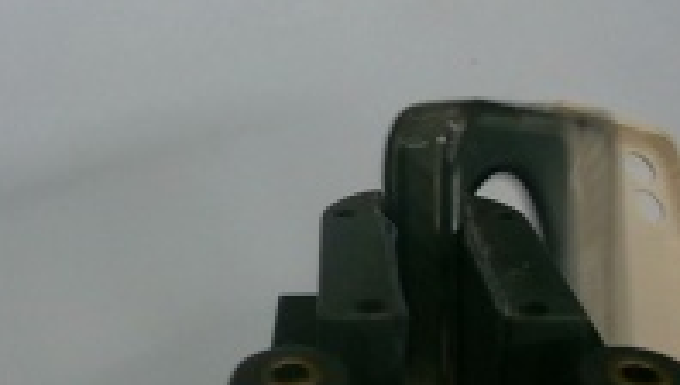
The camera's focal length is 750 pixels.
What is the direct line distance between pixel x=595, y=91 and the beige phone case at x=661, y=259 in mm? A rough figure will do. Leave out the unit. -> 93
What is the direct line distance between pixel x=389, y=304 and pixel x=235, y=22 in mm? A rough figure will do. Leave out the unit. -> 240
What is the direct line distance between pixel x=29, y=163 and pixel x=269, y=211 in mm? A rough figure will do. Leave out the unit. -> 80
